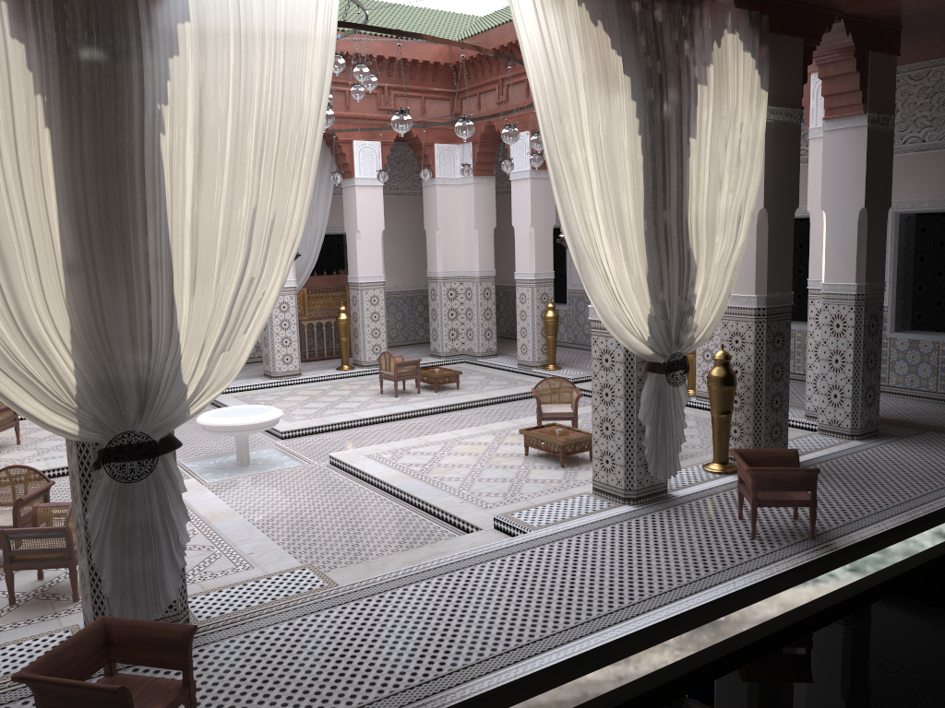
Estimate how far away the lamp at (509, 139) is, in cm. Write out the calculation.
Edges: (510, 120), (509, 173)
Physical span ≈ 31.5 cm
Span in pixels = √((510 − 509)² + (173 − 120)²) = 53 px
Focal length ≈ 820 px
Distance = focal length × physical span ÷ span in pixels = 820 × 31.5 ÷ 53 = 487.4 cm
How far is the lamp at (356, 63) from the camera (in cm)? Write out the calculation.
Edges: (356, 33), (355, 100)
Physical span ≈ 35.2 cm
Span in pixels = √((356 − 355)² + (100 − 33)²) = 67 px
Distance = focal length × physical span ÷ span in pixels = 820 × 35.2 ÷ 67 = 430.8 cm
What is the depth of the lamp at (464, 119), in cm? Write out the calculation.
Edges: (463, 49), (463, 142)
Physical span ≈ 35.6 cm
Span in pixels = 142 − 49 = 93 px
Distance = focal length × physical span ÷ span in pixels = 820 × 35.6 ÷ 93 = 313.9 cm
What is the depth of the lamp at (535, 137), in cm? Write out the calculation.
Edges: (534, 112), (536, 169)
Physical span ≈ 32.0 cm
Span in pixels = √((536 − 534)² + (169 − 112)²) = 57 px
Distance = focal length × physical span ÷ span in pixels = 820 × 32.0 ÷ 57 = 460.4 cm
